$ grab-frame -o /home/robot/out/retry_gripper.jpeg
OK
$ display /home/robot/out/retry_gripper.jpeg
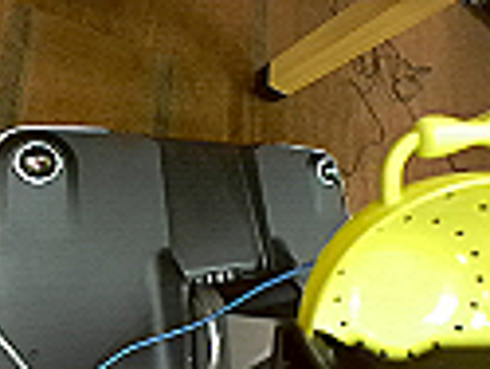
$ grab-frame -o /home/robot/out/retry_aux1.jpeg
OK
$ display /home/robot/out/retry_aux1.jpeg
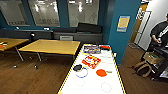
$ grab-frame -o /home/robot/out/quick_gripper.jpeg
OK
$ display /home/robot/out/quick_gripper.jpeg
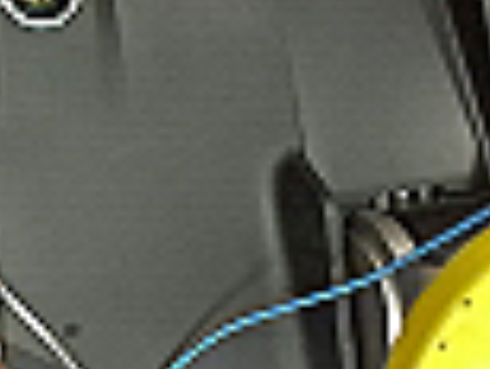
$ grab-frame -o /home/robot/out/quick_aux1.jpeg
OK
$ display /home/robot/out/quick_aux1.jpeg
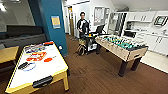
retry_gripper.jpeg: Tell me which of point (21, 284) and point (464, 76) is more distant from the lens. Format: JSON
{"result": "point (464, 76)"}
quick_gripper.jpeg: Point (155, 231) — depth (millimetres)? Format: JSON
{"result_mm": 394}
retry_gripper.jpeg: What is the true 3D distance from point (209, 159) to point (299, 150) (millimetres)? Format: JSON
{"result_mm": 199}
